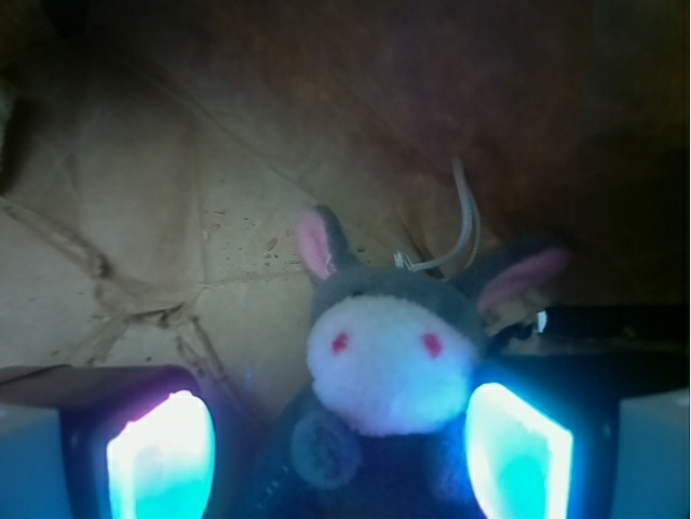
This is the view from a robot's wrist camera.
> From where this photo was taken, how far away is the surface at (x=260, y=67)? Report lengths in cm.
roughly 9.9 cm
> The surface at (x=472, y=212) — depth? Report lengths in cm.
roughly 9.5 cm
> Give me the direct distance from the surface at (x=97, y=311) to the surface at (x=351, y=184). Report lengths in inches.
roughly 3.0 in
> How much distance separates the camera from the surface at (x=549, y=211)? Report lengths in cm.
roughly 7.6 cm
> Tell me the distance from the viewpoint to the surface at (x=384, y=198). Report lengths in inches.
roughly 4.2 in
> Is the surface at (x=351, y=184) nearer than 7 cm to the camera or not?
no
